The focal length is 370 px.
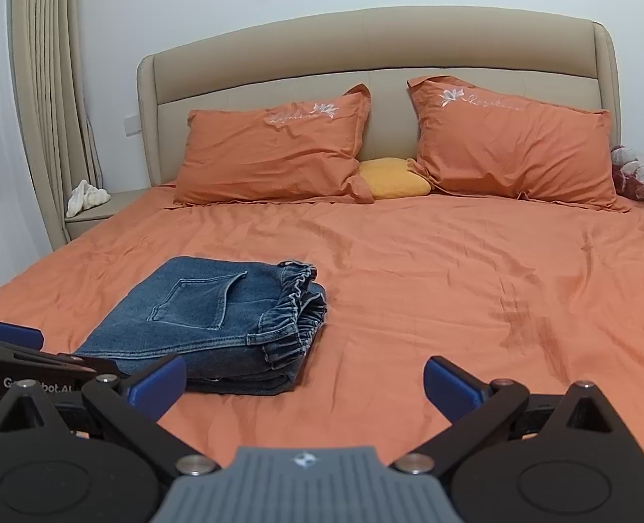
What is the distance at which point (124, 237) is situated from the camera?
0.959 m

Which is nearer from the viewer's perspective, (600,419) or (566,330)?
(600,419)

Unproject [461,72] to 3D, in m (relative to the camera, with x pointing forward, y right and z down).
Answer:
(1.112, 0.493, -0.666)

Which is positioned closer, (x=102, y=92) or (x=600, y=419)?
(x=600, y=419)

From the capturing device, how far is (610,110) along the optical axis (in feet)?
3.164

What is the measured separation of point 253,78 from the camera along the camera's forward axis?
4.339 feet

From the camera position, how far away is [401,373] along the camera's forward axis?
0.417 m

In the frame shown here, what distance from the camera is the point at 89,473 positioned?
46 mm

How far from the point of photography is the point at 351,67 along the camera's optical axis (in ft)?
3.973

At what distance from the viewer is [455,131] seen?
39.30 inches

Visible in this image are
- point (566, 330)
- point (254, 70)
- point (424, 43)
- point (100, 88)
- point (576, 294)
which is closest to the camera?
point (566, 330)

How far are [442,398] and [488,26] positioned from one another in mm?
1372

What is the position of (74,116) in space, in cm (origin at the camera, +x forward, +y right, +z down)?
(154.4, -132.2, -78.6)

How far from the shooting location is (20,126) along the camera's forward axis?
4.037ft

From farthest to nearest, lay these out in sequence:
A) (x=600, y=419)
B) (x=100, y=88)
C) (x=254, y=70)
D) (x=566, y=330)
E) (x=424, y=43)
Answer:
1. (x=100, y=88)
2. (x=254, y=70)
3. (x=424, y=43)
4. (x=566, y=330)
5. (x=600, y=419)

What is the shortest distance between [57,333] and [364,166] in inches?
38.30

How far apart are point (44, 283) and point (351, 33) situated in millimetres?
1260

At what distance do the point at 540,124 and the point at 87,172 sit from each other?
210.8 centimetres

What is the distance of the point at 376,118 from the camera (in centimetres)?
119.8

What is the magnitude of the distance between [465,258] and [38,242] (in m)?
1.872

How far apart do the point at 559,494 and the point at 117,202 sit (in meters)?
1.888

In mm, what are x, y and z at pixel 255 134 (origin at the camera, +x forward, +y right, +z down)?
(1139, -215, -412)

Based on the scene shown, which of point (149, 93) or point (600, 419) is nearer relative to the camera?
point (600, 419)
